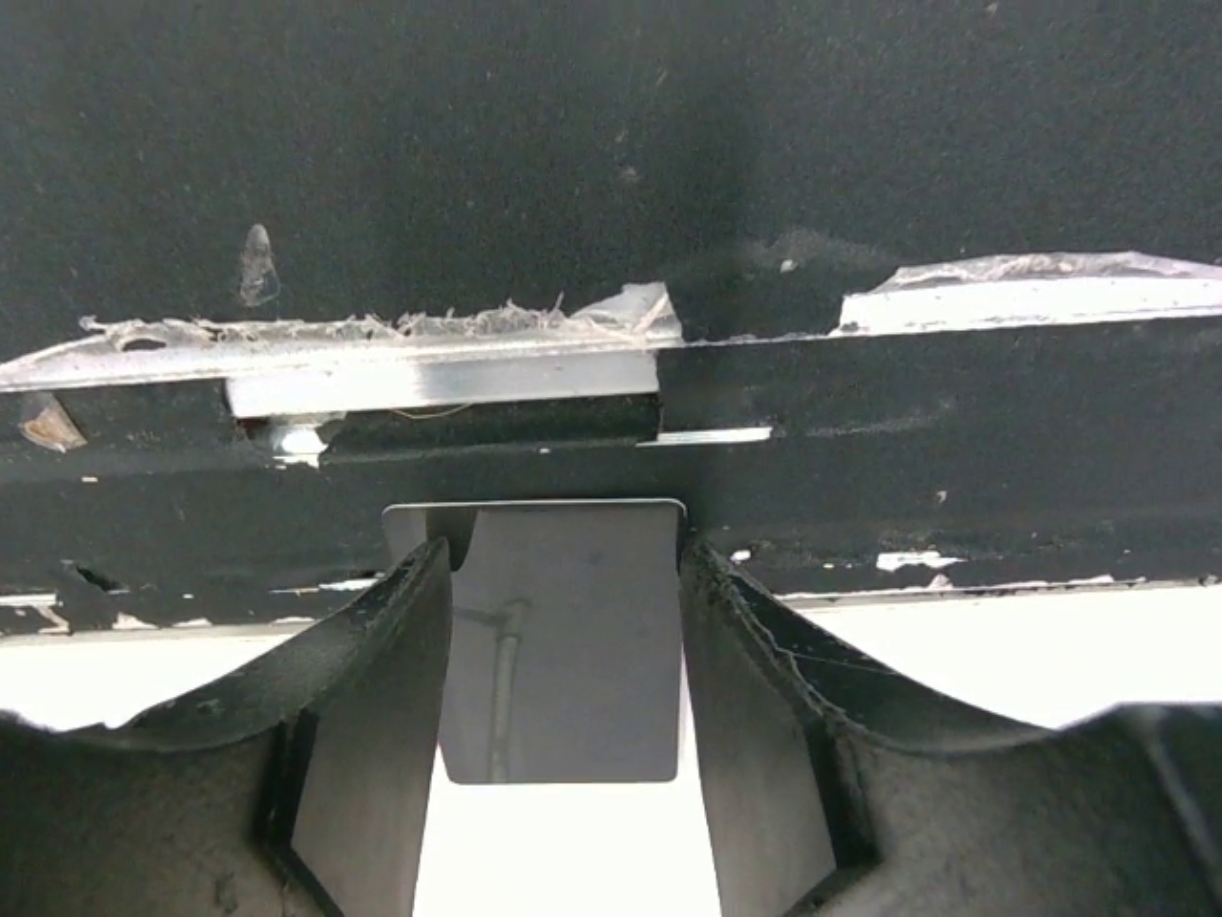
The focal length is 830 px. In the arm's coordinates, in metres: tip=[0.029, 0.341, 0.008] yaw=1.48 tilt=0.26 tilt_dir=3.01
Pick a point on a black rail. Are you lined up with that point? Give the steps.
Black rail: at (569, 230)
Going straight down, the gripper lands at: (563, 548)
Gap right in the picture ≈ 0.002 m
Gap up in the picture ≈ 0.060 m
Picture right, in the arm's axes = (cos(yaw), sin(yaw)) = (cos(1.48), sin(1.48)) = (0.091, 0.996)
Picture up, in the arm's axes = (-sin(yaw), cos(yaw)) = (-0.996, 0.091)
Move = gap right × picture right + gap up × picture up = 0.002 × (0.091, 0.996) + 0.060 × (-0.996, 0.091) = (-0.060, 0.007) m
Target = tip + move = (0.029, 0.341) + (-0.060, 0.007) = (-0.031, 0.348) m
Distance to move = √((-0.060)² + 0.007²) = 0.060 m
Lined up (within 0.02 m)? 0.060 ≥ 0.02, so no
